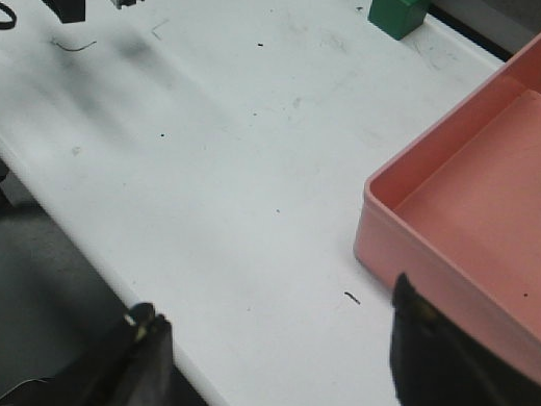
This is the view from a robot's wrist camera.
front-most of pixel [338, 35], pixel [52, 384]: Pixel [52, 384]
depth at pixel [210, 85]: 0.539 m
pixel [160, 204] camera distance: 0.461 m
pixel [314, 163] camera depth: 0.498 m
